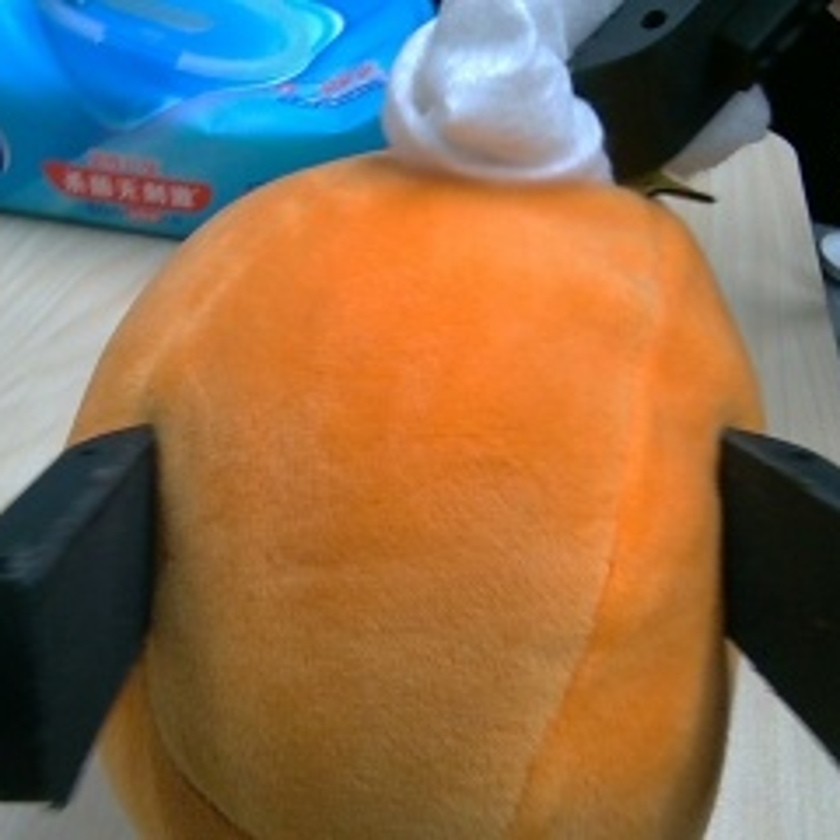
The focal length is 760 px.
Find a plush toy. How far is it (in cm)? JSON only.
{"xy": [428, 365], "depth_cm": 7.6}
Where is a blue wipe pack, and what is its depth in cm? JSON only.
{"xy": [103, 113], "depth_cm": 25.2}
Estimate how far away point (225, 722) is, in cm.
7.5
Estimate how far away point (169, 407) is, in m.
0.086
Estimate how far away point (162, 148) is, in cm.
25.5
